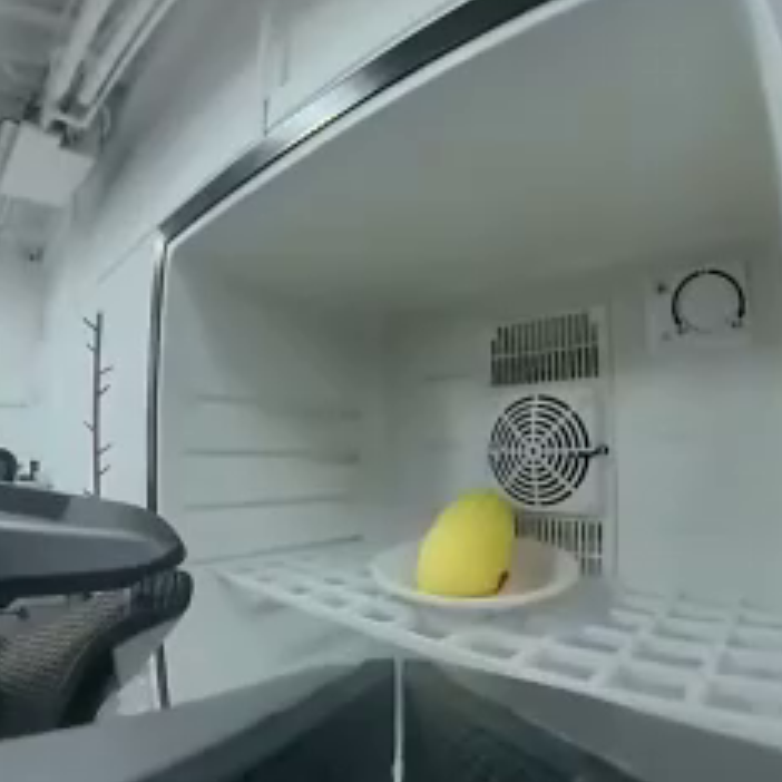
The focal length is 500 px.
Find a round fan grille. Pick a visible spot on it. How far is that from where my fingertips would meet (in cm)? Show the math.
Where the fingertips would meet: pixel (369, 650), depth: about 10.7 cm
Round fan grille: pixel (533, 452), depth: about 36.2 cm
Forward = object depth - fingertip depth = 36.2 - 10.7 = 25.5 cm
Right of the fingertips: about 10.4 cm
Down from the fingertips: about -2.3 cm
Straight-line distance = sqrt(forward^2 + right^2 + down^2) = sqrt(25.5^2 + 10.4^2 + (-2.3)^2) = 27.6 cm
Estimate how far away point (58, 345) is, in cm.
336.5
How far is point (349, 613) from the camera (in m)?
0.251
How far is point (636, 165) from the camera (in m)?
0.217
